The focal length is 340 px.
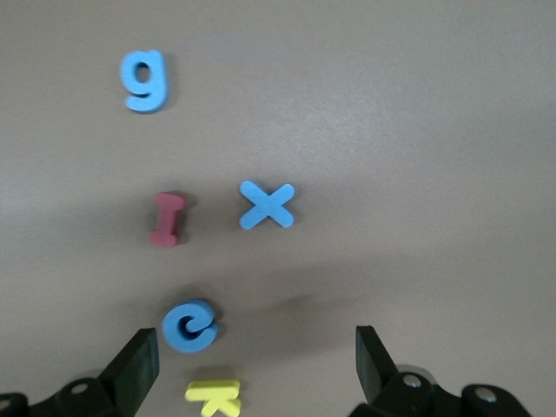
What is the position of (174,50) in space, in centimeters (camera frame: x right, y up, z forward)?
(-6.1, 9.2, 19.2)

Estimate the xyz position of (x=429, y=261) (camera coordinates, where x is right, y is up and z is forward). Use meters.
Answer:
(0.095, -0.033, 0.213)

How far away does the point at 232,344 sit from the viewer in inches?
8.44

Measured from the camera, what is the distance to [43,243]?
0.662 feet

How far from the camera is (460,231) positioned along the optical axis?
211mm

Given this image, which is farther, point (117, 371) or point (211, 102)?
point (211, 102)

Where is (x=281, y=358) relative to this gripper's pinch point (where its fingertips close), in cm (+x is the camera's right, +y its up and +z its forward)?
(1.2, -3.6, 5.3)

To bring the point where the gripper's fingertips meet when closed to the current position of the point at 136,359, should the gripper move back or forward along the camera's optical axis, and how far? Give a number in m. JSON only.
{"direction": "back", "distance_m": 0.037}

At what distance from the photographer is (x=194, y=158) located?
200 millimetres

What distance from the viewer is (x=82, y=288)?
20.6 centimetres

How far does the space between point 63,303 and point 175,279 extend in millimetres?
71

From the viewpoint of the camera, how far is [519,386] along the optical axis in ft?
0.742

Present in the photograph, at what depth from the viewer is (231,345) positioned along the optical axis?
0.704 feet

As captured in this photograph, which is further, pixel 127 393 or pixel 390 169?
pixel 390 169

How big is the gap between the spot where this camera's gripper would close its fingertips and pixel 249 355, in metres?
0.063

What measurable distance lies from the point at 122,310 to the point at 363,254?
155 mm

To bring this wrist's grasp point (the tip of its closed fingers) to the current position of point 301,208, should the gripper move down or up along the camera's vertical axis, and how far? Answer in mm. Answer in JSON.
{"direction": "up", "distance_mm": 61}

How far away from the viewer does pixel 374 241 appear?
0.210 meters

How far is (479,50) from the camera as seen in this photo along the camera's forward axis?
0.199 meters

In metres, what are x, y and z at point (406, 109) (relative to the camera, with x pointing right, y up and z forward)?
(0.076, 0.060, 0.201)

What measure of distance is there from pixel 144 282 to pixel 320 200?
12.0 cm

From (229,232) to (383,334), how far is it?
0.391 feet

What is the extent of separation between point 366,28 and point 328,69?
3.2cm
